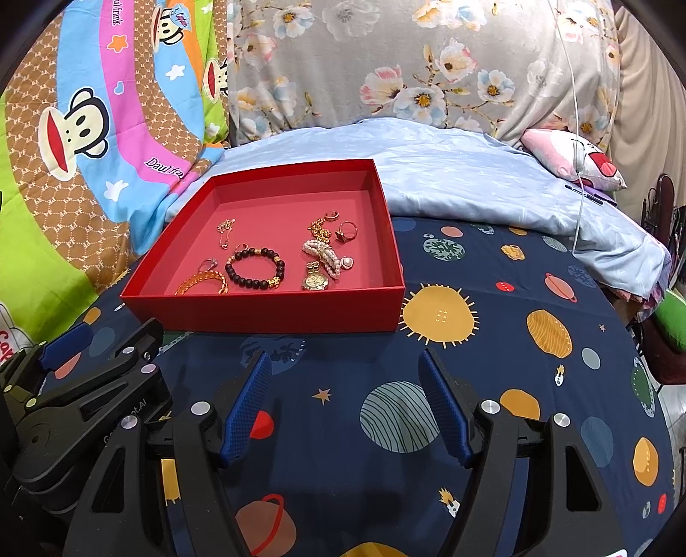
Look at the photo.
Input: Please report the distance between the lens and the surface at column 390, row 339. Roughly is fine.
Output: 8 inches
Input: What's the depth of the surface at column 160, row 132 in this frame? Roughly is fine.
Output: 19 inches
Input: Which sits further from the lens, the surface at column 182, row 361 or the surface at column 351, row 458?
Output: the surface at column 182, row 361
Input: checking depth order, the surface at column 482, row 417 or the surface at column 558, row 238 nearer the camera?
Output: the surface at column 482, row 417
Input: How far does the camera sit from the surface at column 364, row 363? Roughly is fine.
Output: 7 inches
